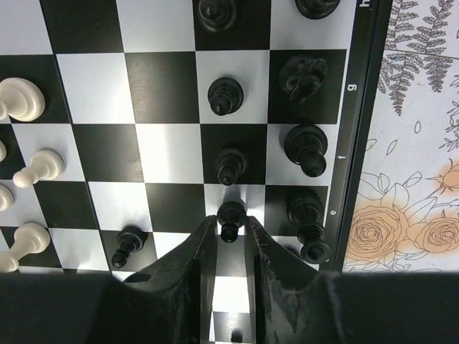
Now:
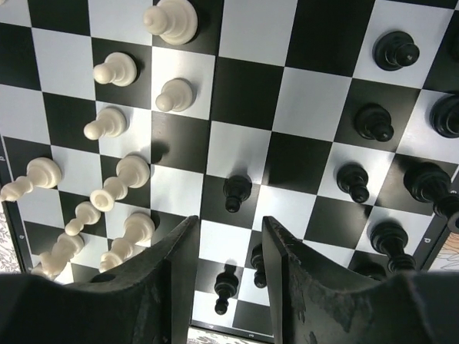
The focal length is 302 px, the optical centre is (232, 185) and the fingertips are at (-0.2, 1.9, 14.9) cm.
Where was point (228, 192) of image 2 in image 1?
[119, 245]
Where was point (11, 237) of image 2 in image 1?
out of view
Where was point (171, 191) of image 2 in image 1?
[75, 249]
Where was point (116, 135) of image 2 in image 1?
[4, 208]
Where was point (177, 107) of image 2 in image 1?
[46, 177]
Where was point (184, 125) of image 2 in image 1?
[65, 190]
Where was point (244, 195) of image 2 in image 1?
[136, 247]
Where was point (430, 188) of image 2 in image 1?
[300, 215]
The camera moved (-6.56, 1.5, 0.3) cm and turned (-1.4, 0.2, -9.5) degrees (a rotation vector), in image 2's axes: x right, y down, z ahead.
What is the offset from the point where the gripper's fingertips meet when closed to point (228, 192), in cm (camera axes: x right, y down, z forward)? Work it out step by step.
Match in image 1: (119, 245)
Lens distortion: small
Without the rotation = (119, 245) rotated by (1.4, -0.2, 9.5) degrees = (111, 218)
Parallax in x = 111 - 228 = -117 px
Pixels from centre = 111 - 232 = -121 px
Depth = (focal length × move right - pixels from centre × move ahead) / parallax = (302 × (-6.56) - (-121) × 0.3) / (-117) = (-1981.12 - (-36.3)) / (-117) = -1944.82 / (-117) = 16.6 cm
Right of the camera = (x - centre x) × depth / focal length = (228 - 232) × 16.6 / 302 = -0.2 cm
Down from the camera = (y - centre y) × depth / focal length = (192 - 185) × 16.6 / 302 = 0.4 cm
From the fingertips = (right, down, depth) - fingertips = (-0.2, 0.4, 16.6) - (-0.2, 1.9, 14.9) = (0.0, -1.5, 1.7) cm
Between the fingers? no
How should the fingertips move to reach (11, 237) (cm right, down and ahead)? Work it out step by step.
Match in image 1: out of view, so can't triangulate
Depth ≈ 22.1 cm
Right of the camera ≈ -16.4 cm
Down from the camera ≈ 3.8 cm
From the fingertips = (right, down, depth) - fingertips = (-16.4, 3.8, 22.1) - (-0.2, 1.9, 14.9) = (-16.2, 1.9, 7.2) cm
Between the fingers? no
